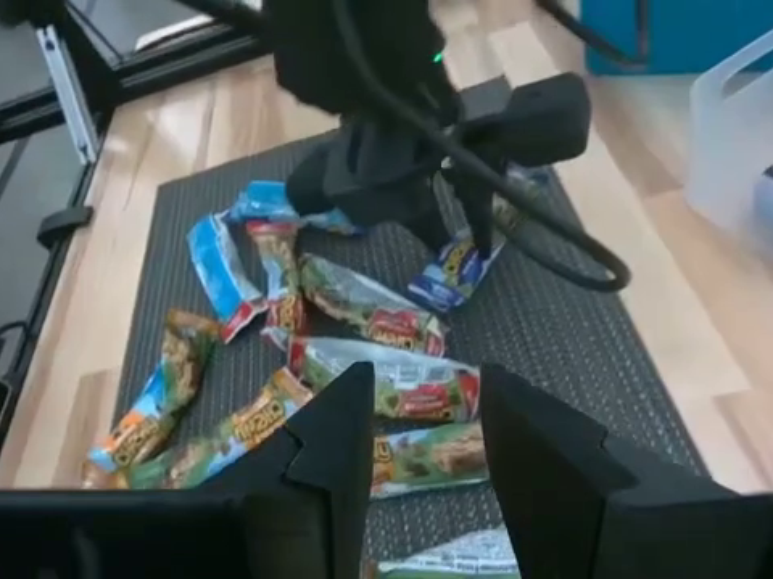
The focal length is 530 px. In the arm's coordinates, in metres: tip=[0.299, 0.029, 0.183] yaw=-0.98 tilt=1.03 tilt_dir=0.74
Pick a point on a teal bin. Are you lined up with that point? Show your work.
Teal bin: pixel (701, 29)
Spot straight below the gripper: (492, 554)
Gap right in the picture ≈ 0.202 m
Gap up in the picture ≈ 0.345 m
Picture right, in the arm's axes = (cos(yaw), sin(yaw)) = (cos(-0.98), sin(-0.98)) = (0.557, -0.830)
Picture up, in the arm's axes = (-sin(yaw), cos(yaw)) = (0.830, 0.557)
Move = gap right * picture right + gap up * picture up = 0.202 * (0.557, -0.830) + 0.345 * (0.830, 0.557) = (0.399, 0.025) m
New position = tip + move = (0.299, 0.029) + (0.399, 0.025) = (0.698, 0.054) m
Distance to move = sqrt(0.399^2 + 0.025^2) = 0.400 m
Lined up (within 0.02 m)? 0.400 >= 0.02, so no
